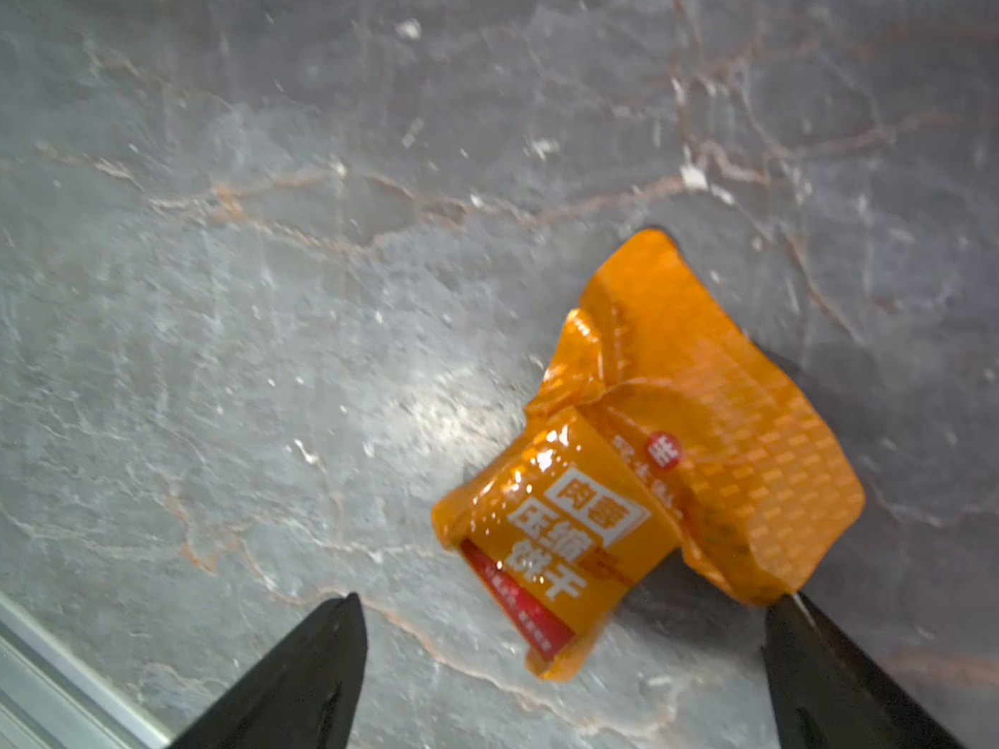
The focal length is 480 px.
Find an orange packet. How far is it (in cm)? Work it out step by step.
Location: (674, 447)
Opposite edges: (497, 598), (772, 364)
Span in pixels = √((772 − 497)² + (598 − 364)²) = 361 px
True span ≈ 7.0 cm
Depth = focal length × true span / span in pixels = 480 × 7.0 / 361 = 9.3 cm
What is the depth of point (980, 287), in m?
0.087
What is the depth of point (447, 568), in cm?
12.5
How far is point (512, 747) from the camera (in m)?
0.126
